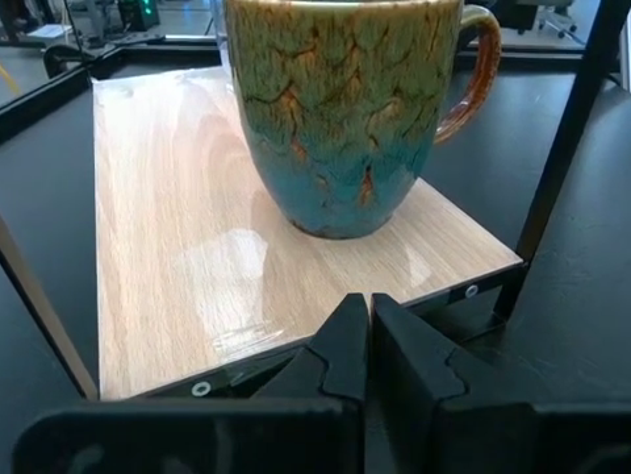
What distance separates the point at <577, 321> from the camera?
Close to 24.6 centimeters.
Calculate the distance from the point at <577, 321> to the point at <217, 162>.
Best guess: 25.6 centimeters.
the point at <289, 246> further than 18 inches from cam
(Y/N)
N
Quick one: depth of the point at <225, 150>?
Somewhere near 32.3 centimeters.
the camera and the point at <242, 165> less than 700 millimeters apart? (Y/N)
Y
